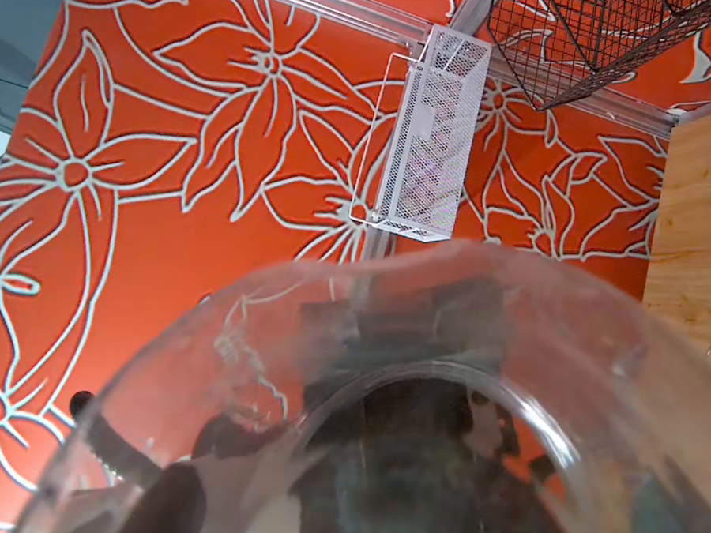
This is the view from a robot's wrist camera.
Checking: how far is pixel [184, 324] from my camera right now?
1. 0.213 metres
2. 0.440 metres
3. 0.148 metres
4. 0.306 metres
3.
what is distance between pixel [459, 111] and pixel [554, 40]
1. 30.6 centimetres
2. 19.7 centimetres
2.
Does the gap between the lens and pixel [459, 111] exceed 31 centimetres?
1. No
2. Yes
2.
